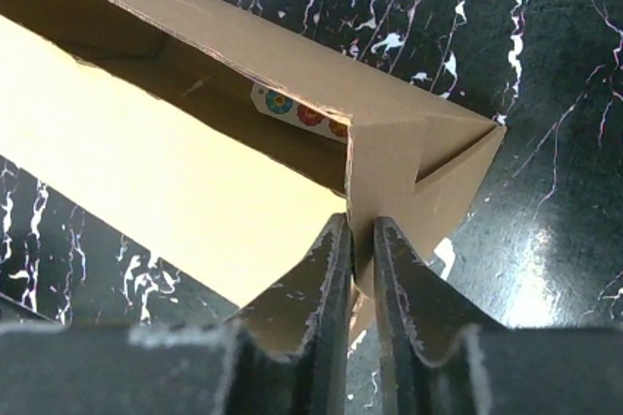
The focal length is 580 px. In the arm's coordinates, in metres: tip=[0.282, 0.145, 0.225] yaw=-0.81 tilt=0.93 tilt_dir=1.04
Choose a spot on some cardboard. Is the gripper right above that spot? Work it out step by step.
Cardboard: pixel (103, 74)
Spot straight below the gripper: (361, 224)
Offset right in the image ≈ -0.104 m
Offset up in the image ≈ 0.048 m
Image right, in the arm's axes = (cos(yaw), sin(yaw)) = (cos(-0.81), sin(-0.81)) = (0.689, -0.724)
Image up, in the arm's axes = (-sin(yaw), cos(yaw)) = (0.724, 0.689)
Move = offset right × image right + offset up × image up = -0.104 × (0.689, -0.724) + 0.048 × (0.724, 0.689) = (-0.037, 0.108) m
Target = tip + move = (0.282, 0.145) + (-0.037, 0.108) = (0.245, 0.253) m
Distance to move = √((-0.037)² + 0.108²) = 0.114 m
Lined up (within 0.02 m)? 0.114 ≥ 0.02, so no
